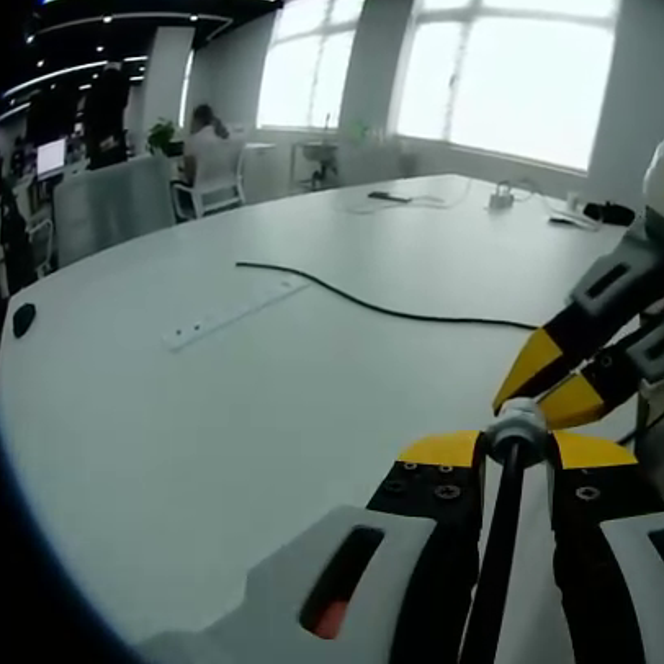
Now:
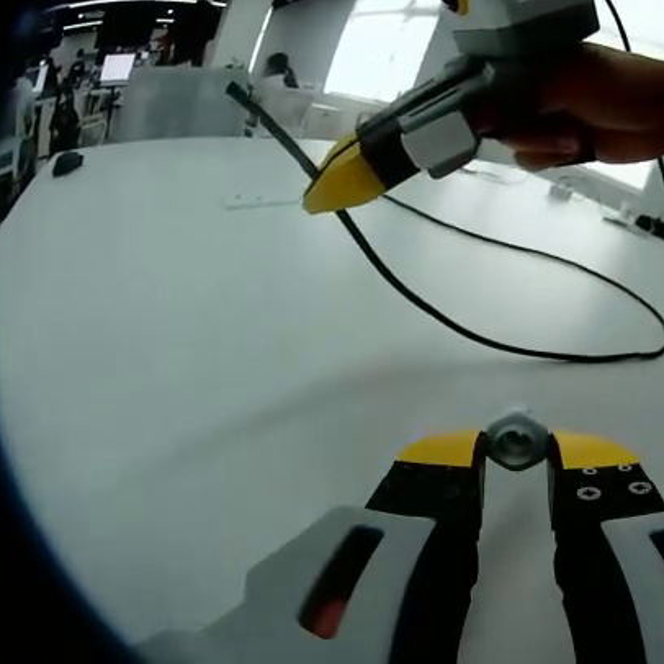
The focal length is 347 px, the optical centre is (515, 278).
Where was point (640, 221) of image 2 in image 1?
[588, 210]
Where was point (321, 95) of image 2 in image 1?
[253, 133]
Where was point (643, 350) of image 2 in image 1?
hidden
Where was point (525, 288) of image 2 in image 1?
[463, 371]
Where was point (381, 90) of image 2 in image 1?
[311, 116]
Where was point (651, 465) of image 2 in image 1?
hidden
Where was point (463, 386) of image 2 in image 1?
hidden
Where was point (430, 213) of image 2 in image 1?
[362, 289]
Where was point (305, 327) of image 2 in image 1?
[272, 493]
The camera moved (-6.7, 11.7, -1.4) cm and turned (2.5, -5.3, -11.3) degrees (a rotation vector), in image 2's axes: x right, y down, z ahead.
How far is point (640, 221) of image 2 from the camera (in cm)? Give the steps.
Same point in image 1: (588, 210)
Lens distortion: too large to triangulate
Depth by eye: about 168.2 cm
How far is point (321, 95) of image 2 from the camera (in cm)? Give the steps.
Same point in image 1: (253, 133)
Lens distortion: too large to triangulate
Depth by eye: about 377.5 cm
